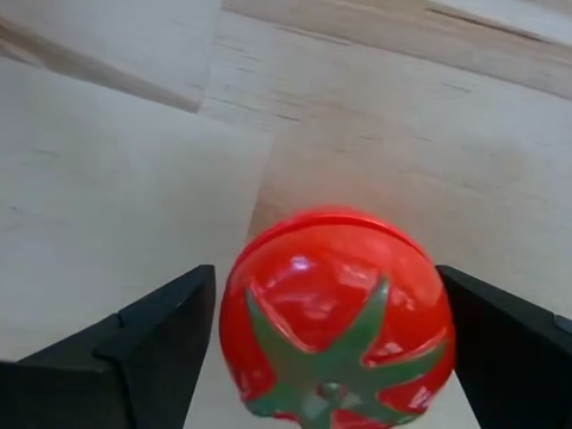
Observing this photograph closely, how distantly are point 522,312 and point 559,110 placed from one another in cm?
6.0

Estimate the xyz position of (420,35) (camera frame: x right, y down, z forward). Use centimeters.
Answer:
(3.4, -4.6, 9.8)

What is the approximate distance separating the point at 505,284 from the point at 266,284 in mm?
83

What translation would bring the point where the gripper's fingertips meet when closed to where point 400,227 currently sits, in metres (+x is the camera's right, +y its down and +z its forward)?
(0.021, -0.016, 0.005)

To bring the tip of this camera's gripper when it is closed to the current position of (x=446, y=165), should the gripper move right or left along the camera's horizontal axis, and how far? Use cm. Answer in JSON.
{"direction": "right", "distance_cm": 3.2}

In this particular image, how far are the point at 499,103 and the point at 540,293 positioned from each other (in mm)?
61

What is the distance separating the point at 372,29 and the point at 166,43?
0.054 meters

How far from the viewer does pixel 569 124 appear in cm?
10.1

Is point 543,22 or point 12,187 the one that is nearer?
point 543,22

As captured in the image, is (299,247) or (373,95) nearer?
(299,247)

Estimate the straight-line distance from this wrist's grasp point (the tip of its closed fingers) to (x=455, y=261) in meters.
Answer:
0.040

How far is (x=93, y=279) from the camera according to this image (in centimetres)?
12.9

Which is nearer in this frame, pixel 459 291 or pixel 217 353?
pixel 459 291

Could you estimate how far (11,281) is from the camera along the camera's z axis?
0.132 meters

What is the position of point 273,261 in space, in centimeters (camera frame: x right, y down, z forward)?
(-0.2, 1.0, 7.9)

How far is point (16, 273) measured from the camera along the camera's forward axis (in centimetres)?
13.1

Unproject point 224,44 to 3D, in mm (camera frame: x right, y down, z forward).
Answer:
(-16, -45, 103)

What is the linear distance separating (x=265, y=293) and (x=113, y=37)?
3.18 inches

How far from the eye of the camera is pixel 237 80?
10.5cm

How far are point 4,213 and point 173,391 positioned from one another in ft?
0.295

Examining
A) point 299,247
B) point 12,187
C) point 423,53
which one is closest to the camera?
point 299,247

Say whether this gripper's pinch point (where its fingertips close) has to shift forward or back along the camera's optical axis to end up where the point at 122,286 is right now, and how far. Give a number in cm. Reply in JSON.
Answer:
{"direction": "forward", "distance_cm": 2.0}

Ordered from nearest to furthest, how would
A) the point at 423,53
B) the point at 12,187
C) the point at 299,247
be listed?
the point at 299,247 → the point at 423,53 → the point at 12,187

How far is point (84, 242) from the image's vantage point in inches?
4.92

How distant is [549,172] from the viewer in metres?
0.106

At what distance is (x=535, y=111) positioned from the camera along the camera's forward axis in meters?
0.101

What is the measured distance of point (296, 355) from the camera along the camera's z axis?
0.077 m
